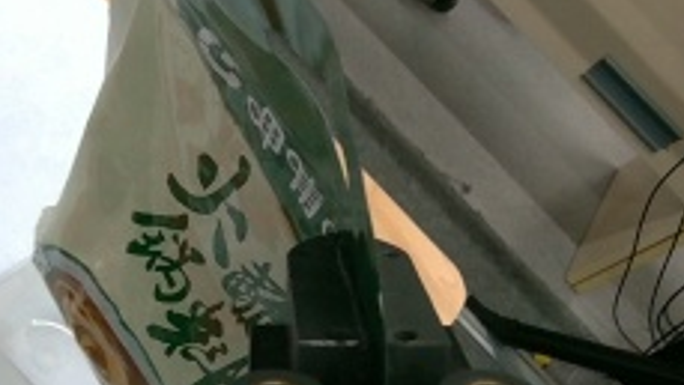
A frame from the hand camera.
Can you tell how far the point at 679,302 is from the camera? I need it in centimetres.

151.4cm

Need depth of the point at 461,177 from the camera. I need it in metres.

1.547m

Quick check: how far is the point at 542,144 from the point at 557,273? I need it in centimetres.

40.7cm

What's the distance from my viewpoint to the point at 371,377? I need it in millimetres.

79mm

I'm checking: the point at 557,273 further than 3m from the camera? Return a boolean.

False

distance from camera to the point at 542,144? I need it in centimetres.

180.6cm

